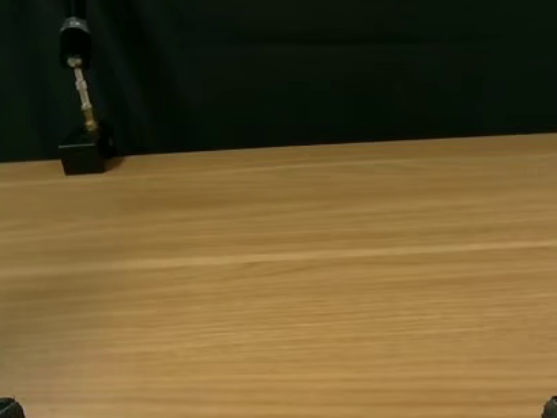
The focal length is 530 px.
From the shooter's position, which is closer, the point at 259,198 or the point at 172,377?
the point at 172,377

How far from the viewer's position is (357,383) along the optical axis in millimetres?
298

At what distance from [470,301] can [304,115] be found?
16.13 inches

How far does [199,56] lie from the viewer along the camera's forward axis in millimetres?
678

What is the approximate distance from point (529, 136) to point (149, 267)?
1.463ft

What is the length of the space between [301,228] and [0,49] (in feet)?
1.581

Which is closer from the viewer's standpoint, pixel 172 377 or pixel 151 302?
pixel 172 377

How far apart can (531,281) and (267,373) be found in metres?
0.202

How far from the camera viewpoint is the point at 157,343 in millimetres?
338

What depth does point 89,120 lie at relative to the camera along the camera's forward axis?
610 millimetres

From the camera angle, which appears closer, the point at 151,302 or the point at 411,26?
the point at 151,302

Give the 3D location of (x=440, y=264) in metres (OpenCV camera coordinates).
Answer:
(0.122, 0.042, 0.396)

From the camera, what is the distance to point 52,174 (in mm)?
586

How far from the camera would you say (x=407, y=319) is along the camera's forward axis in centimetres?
34.4

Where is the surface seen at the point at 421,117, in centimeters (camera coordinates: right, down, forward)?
(18.8, -11.9, 70.1)

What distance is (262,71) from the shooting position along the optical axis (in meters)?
0.682

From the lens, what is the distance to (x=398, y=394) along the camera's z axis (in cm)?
28.9

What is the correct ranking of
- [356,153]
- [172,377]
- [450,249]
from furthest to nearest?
[356,153]
[450,249]
[172,377]

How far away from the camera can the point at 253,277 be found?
1.298 ft

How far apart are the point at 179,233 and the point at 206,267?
63 millimetres

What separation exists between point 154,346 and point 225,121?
0.433 m

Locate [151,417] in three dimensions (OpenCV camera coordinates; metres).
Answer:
(-0.070, 0.115, 0.285)

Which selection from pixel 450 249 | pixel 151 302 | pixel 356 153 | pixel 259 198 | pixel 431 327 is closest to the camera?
pixel 431 327
